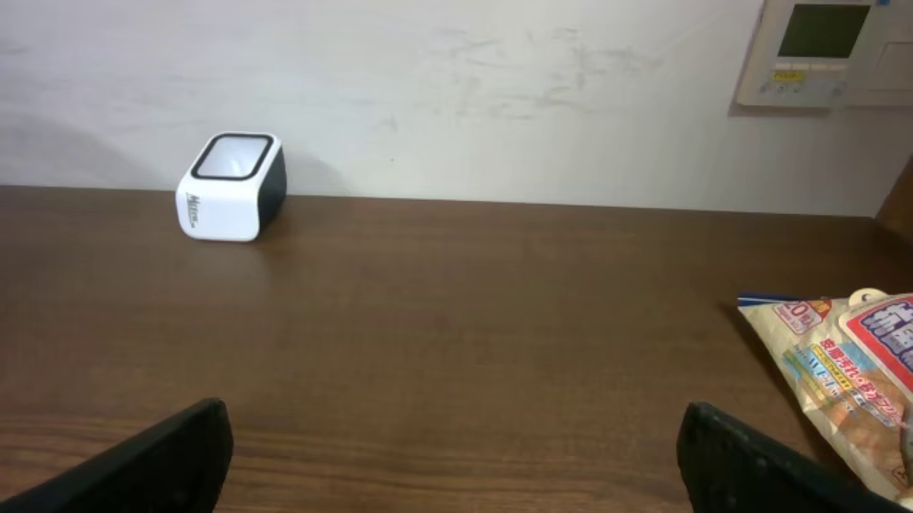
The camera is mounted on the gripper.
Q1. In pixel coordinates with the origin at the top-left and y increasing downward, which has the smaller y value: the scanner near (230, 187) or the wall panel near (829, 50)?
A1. the wall panel

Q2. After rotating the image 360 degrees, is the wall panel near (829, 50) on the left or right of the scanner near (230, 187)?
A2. right

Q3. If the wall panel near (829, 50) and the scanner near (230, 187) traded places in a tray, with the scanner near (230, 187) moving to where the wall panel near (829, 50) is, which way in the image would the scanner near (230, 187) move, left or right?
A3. right

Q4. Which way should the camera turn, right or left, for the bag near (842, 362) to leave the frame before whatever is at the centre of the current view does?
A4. left

